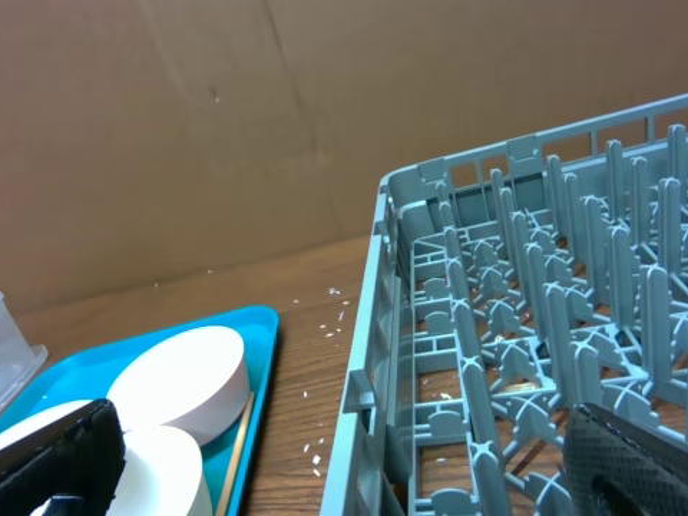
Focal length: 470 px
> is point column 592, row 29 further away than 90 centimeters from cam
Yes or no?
No.
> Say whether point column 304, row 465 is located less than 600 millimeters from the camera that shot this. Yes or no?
Yes.
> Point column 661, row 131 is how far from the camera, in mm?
About 470 millimeters.
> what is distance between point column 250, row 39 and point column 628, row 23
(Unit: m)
0.410 meters or so.
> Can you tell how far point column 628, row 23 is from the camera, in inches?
Estimated at 19.0 inches.
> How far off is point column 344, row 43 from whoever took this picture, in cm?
Estimated at 52.4 centimeters.
